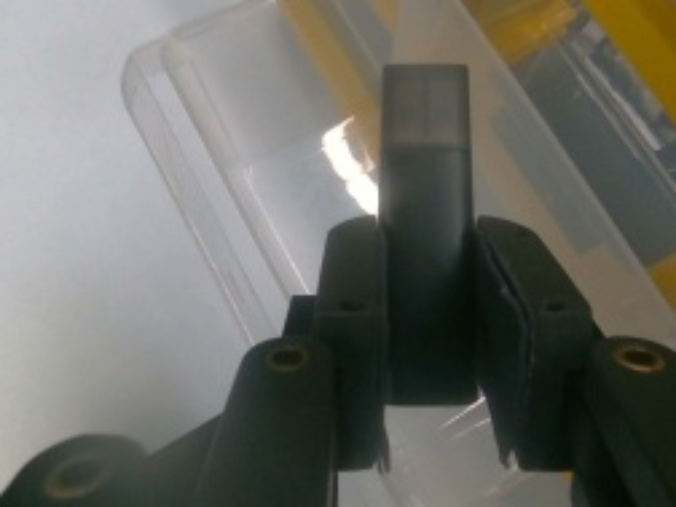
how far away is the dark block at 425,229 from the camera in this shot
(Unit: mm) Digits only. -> 99
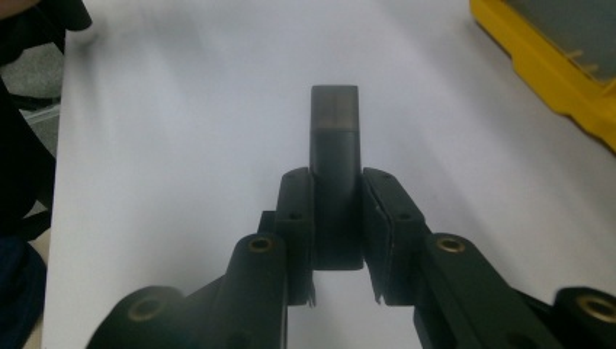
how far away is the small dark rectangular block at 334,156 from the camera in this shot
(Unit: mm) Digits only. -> 91
